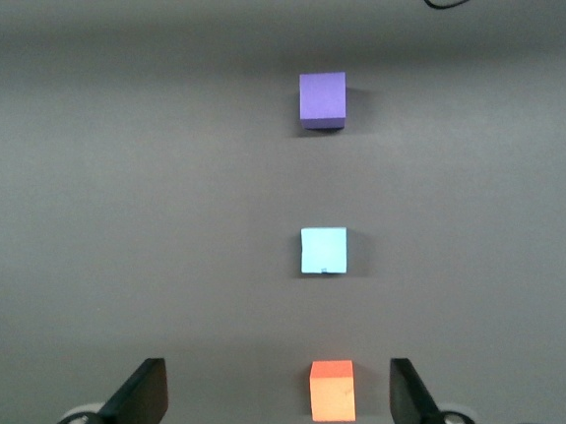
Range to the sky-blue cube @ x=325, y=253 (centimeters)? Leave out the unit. 53.4
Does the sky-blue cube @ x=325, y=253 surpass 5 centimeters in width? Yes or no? Yes
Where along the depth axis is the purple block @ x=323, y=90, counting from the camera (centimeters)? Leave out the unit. 50.6
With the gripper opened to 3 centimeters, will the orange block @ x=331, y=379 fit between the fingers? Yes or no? No
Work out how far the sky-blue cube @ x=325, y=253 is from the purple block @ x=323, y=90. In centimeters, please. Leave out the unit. 21.9
